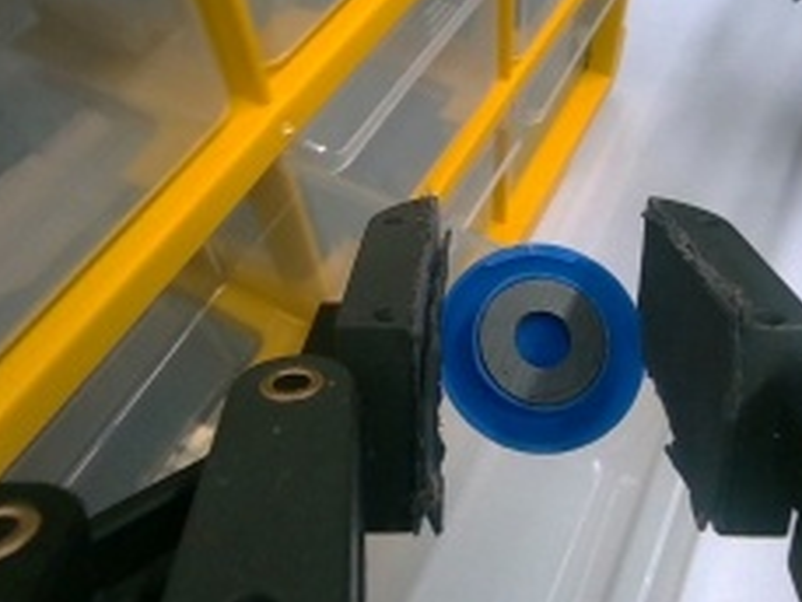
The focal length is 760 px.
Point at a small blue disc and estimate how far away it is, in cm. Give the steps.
Pixel: (569, 407)
Opposite edges: (542, 246), (542, 453)
Size in pixels = 453 − 246 = 207 px
Physical size ≈ 2.4 cm
Depth = focal length × physical size ÷ size in pixels = 760 × 2.4 ÷ 207 = 8.8 cm
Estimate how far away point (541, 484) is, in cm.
32.8
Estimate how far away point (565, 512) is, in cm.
32.1
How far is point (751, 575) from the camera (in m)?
0.306
